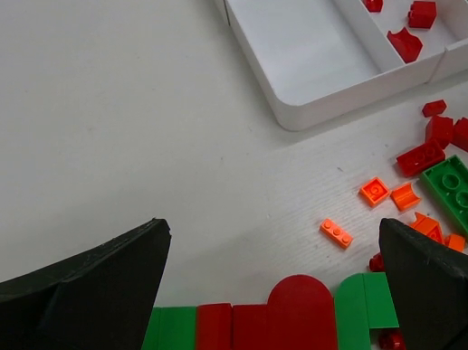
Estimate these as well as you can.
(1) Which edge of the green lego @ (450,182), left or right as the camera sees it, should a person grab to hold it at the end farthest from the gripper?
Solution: right
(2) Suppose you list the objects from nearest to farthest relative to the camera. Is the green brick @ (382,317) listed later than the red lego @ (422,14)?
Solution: no
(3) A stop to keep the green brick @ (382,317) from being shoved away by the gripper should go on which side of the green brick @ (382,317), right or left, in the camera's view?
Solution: right
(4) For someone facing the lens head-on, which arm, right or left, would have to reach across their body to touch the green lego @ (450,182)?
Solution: right
